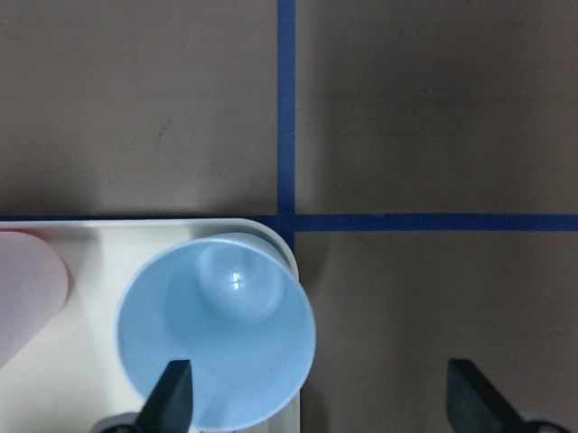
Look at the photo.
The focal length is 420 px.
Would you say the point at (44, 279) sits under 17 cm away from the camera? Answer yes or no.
no

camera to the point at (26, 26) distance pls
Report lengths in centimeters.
roughly 22.6 cm

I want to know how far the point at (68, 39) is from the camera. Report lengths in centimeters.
roughly 22.7 cm

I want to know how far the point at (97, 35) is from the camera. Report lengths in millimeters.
roughly 227 mm

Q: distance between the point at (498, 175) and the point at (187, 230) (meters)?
roughly 0.179 m

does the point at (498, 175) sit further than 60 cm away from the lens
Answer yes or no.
no

